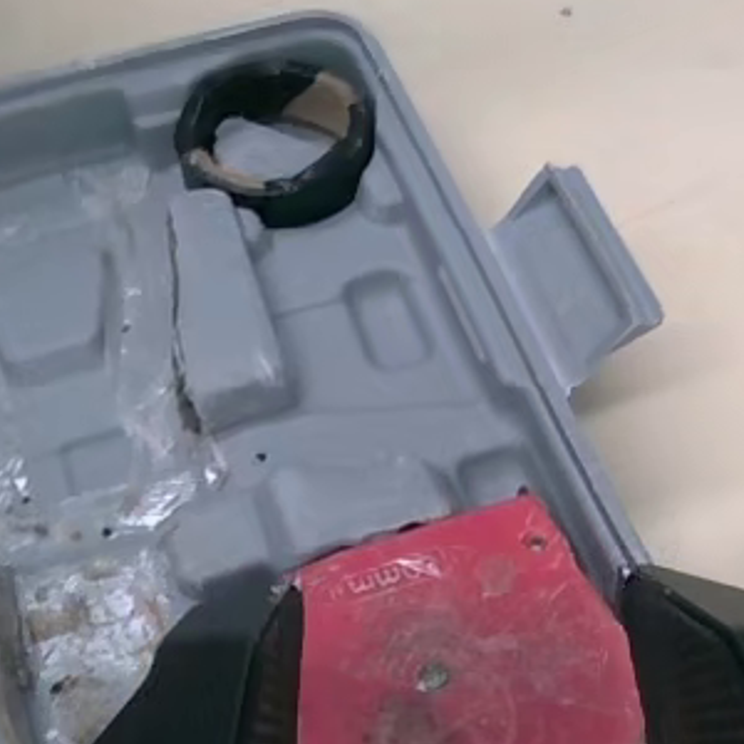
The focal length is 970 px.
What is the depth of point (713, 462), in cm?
20.7
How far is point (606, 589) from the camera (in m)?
0.170
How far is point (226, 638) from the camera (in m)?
0.078
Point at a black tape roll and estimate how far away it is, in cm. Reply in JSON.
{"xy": [276, 90], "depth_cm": 23.3}
